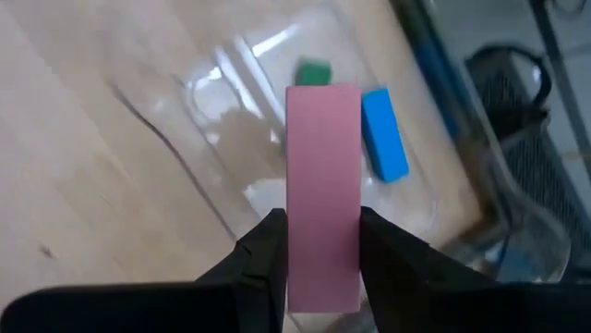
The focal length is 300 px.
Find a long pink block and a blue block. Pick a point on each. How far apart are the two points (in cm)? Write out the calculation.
Long pink block: pixel (323, 186), depth ≈ 9.4 cm
Blue block: pixel (383, 134), depth ≈ 24.1 cm
Offset across the image ≈ 6.9 cm
Depth offset = 24.1 - 9.4 = 14.7 cm
Straight-line distance = √(offset across the image² + depth offset²) = √(6.9² + 14.7²) = 16.2 cm
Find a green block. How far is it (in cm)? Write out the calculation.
Pixel: (314, 72)
Opposite edges: (295, 71), (331, 71)
Apparent size = 331 - 295 = 36 px
True size ≈ 2.6 cm
Distance from the camera = focal length × true size / apparent size = 300 × 2.6 / 36 = 21.7 cm
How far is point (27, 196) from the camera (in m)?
0.211
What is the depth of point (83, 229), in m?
0.222
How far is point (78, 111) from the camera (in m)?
0.211
